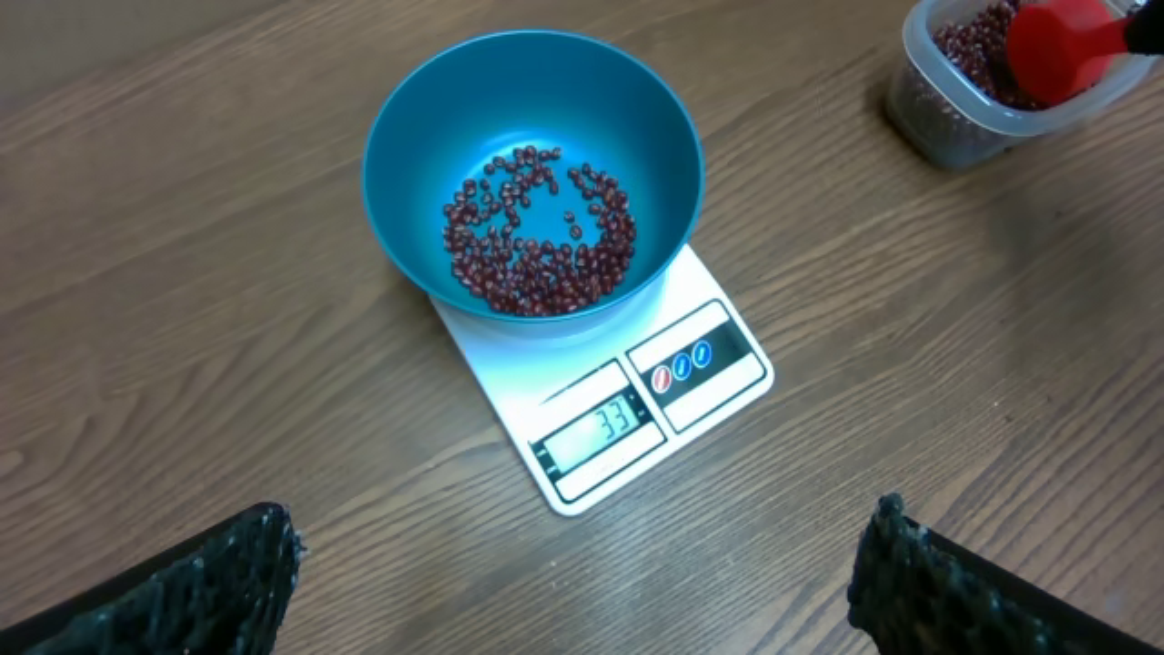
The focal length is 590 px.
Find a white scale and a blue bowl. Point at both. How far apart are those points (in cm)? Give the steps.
White scale: pixel (612, 382), depth ≈ 33.7 cm
Blue bowl: pixel (539, 88), depth ≈ 34.1 cm
Offset in the image plane ≈ 17.5 cm
Depth offset = 34.1 - 33.7 = 0.4 cm
Straight-line distance = √(offset in the image plane² + depth offset²) = √(17.5² + 0.4²) = 17.5 cm
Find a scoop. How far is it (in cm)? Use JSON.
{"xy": [1064, 35], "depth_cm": 34.8}
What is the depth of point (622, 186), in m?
0.356
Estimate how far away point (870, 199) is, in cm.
41.0
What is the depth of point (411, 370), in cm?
35.6
